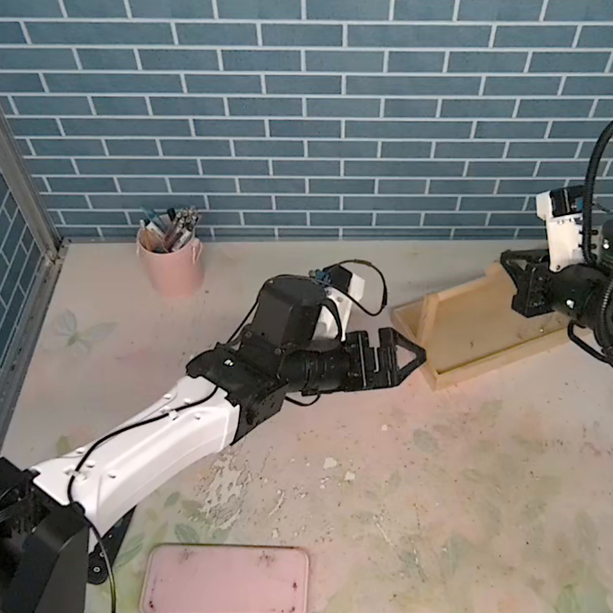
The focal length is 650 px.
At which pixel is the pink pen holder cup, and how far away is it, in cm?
(177, 274), 111.3 cm
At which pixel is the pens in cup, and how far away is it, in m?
(158, 234), 1.102 m
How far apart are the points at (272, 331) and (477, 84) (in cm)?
60.0
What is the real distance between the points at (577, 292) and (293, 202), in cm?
62.9
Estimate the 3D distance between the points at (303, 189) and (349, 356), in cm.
52.9
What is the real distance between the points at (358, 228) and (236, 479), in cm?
54.2
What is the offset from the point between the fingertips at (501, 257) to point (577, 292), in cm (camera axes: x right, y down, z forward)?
5.1, 4.7, -12.5
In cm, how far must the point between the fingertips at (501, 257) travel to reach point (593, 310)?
17.0
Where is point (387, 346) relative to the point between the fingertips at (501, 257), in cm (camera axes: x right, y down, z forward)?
-15.3, 10.5, -11.8
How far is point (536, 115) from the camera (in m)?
1.058
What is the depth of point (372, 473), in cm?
94.4
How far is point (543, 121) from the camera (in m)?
1.066
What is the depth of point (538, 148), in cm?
110.7
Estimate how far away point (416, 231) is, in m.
1.258
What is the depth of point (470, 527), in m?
0.895
